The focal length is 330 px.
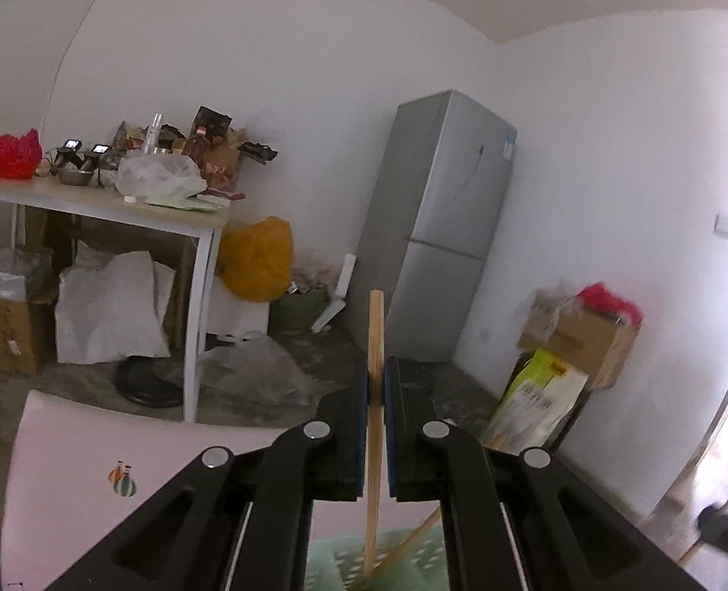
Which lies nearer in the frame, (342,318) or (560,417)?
(560,417)

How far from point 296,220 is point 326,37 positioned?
1301mm

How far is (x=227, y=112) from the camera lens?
1624 millimetres

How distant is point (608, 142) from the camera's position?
4.095ft

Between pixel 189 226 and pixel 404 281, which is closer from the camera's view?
pixel 189 226

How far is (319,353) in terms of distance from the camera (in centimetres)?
182.6

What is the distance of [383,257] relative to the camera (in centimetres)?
189.8

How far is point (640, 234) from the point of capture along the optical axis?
43.75 inches

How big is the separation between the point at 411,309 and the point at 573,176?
1.236 meters

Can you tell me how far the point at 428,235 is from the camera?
67.74 inches

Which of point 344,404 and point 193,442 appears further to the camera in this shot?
point 193,442

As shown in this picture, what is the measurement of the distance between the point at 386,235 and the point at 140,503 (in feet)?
5.875

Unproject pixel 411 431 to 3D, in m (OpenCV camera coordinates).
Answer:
(0.013, 0.039, 0.086)

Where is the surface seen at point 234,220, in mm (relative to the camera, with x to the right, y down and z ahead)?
(-790, -453, 1836)

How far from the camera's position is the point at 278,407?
1221mm

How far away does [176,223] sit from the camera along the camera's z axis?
67.5cm

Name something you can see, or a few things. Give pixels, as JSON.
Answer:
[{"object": "green holder", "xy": [402, 581]}]

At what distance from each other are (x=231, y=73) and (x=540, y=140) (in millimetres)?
1988
